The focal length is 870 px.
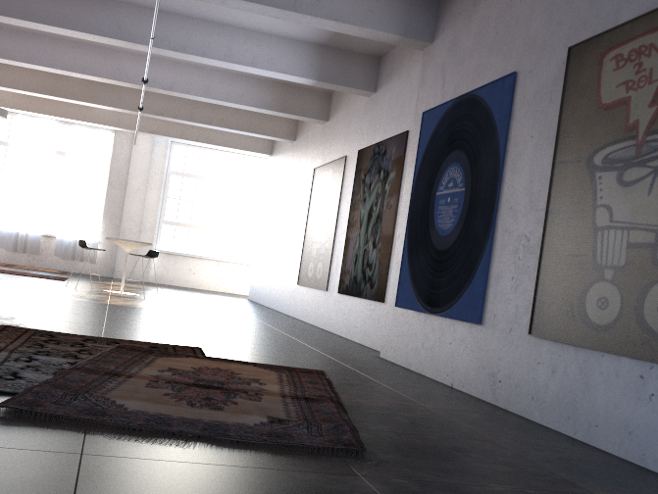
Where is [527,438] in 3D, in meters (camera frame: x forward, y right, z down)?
(5.15, 1.19, 1.15)

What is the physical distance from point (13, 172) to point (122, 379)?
18348 mm

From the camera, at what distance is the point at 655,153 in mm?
5031

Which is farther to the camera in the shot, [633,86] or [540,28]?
[540,28]

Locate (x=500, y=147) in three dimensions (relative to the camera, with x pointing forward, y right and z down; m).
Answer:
(7.23, 1.43, -0.83)

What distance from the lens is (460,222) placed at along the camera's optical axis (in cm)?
784

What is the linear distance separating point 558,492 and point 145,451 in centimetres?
177

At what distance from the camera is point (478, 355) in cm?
706

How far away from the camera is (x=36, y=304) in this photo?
1024 cm

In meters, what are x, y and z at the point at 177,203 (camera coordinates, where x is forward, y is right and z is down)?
(23.20, -4.02, -1.15)

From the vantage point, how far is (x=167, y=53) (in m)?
11.8

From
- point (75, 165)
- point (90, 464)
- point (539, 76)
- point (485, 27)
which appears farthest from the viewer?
point (75, 165)

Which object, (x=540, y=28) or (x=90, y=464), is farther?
(x=540, y=28)

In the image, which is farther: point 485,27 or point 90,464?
point 485,27

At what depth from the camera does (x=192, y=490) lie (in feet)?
9.78

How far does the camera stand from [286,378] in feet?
20.4

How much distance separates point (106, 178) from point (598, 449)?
19.2m

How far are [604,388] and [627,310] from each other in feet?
1.67

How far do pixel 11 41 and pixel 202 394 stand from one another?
1077 centimetres

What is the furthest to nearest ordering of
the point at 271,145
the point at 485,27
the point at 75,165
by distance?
the point at 75,165, the point at 271,145, the point at 485,27

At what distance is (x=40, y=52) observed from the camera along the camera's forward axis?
14.1 m

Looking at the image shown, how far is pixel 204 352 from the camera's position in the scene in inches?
296

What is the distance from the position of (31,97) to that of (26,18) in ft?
28.5
